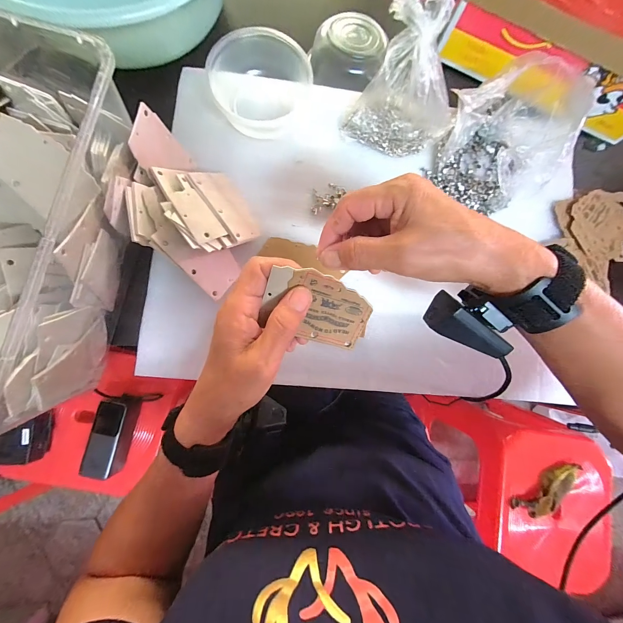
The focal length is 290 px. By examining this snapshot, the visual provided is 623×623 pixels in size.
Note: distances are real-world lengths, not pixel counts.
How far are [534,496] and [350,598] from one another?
66.3 centimetres

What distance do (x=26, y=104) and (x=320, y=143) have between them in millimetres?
288

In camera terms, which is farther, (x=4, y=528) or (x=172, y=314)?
(x=4, y=528)

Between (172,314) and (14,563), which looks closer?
(172,314)

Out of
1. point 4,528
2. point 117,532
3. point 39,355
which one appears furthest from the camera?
point 4,528

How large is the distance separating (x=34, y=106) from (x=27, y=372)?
0.779 ft

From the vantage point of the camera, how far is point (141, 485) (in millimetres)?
261

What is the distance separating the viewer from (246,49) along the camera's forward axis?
0.314m

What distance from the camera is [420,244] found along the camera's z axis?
18.2 centimetres

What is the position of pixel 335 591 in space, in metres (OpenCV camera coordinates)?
(0.015, 0.174, 0.179)

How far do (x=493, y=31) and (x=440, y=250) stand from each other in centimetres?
37.5

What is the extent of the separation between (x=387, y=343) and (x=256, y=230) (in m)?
0.201

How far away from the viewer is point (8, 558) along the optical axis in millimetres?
923

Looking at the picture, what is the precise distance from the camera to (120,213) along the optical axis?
26.7 centimetres

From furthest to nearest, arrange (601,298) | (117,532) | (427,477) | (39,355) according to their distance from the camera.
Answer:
1. (427,477)
2. (117,532)
3. (39,355)
4. (601,298)

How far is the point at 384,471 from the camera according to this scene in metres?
0.318

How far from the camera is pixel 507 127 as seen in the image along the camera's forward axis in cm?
35.1

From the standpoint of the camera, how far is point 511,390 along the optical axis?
14.69 inches

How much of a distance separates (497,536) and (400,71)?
0.843 metres

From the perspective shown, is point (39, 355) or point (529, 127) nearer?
point (39, 355)

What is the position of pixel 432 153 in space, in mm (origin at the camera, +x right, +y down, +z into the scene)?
(153, -200, 365)

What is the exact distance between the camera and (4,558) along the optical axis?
0.921 meters

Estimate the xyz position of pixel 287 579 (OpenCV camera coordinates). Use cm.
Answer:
(-1.5, 17.1, 18.4)
